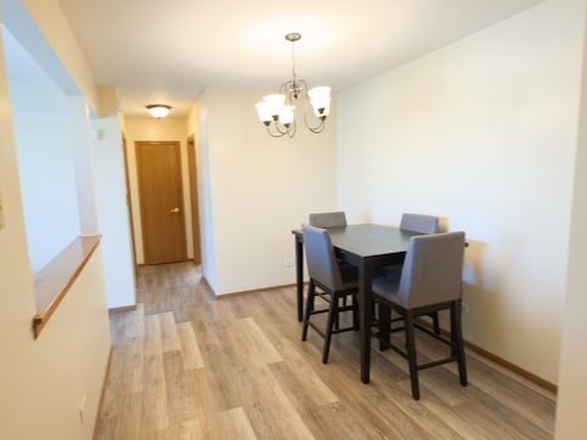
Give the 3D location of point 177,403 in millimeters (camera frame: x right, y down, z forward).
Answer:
(-758, 1199, 2240)

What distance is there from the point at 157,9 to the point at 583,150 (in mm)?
2161

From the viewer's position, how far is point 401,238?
116 inches

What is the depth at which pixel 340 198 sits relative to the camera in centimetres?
455

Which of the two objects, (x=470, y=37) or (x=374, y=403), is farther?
(x=470, y=37)

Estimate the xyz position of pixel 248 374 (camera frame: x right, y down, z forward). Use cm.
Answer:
(-34, 114, 258)

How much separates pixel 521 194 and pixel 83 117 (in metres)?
3.07

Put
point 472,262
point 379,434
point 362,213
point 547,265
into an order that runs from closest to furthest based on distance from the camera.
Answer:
point 379,434 → point 547,265 → point 472,262 → point 362,213

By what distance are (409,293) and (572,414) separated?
1014 millimetres

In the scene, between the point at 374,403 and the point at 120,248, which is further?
the point at 120,248

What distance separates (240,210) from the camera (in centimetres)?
412

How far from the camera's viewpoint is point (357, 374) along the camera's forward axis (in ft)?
8.49

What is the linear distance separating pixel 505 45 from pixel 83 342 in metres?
3.23

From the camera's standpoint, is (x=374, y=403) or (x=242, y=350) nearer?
(x=374, y=403)

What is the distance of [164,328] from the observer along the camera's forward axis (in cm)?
336

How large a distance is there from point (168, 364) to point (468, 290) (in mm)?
2455

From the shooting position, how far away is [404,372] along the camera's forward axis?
2.61 meters

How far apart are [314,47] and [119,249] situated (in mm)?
2859

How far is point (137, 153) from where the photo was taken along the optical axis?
541 cm

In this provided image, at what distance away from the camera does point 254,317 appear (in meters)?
3.60

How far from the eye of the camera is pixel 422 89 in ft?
10.5

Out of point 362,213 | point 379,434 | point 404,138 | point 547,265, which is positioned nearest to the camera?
point 379,434

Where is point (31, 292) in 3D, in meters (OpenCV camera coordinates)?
(-0.85, 0.24, 1.07)
